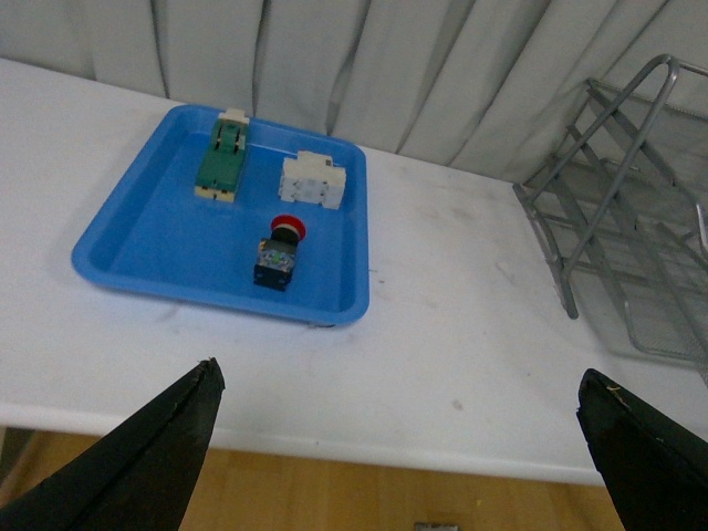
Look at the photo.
(1) Quick sanity check: the point at [328, 136] more than 30 inches out from the camera? True or false?
Solution: False
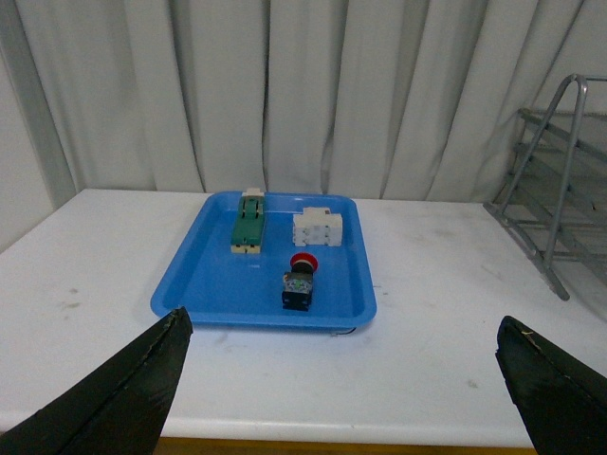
(2) Quick sanity check: the point at [18, 307] more than 9 inches out from the camera? True or false?
Solution: True
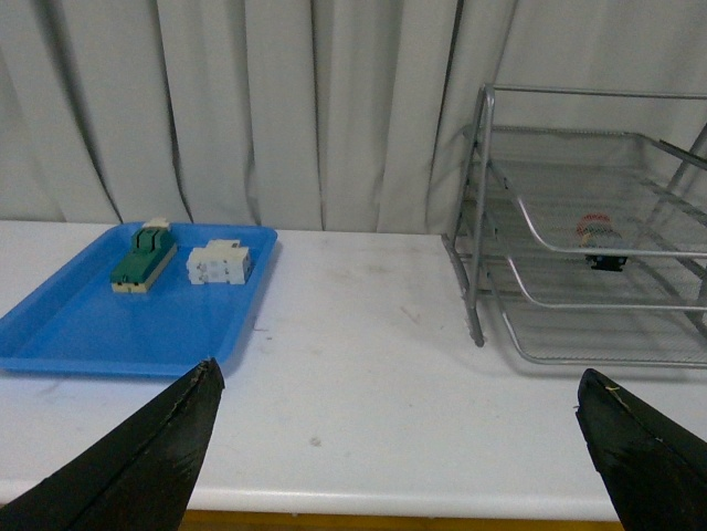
(3) Quick sanity check: the point at [345, 427] more than 10 inches out from the camera? True or false?
Solution: True
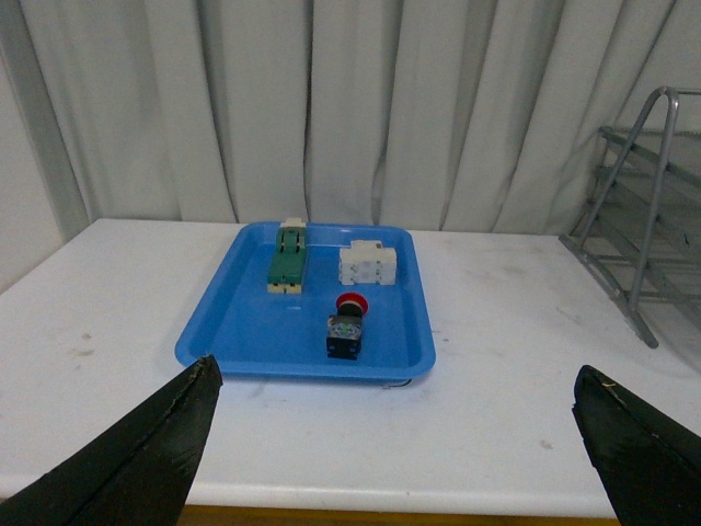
(4) Quick sanity check: the point at [471, 43] more than 10 inches out from the camera? True or false?
Solution: True
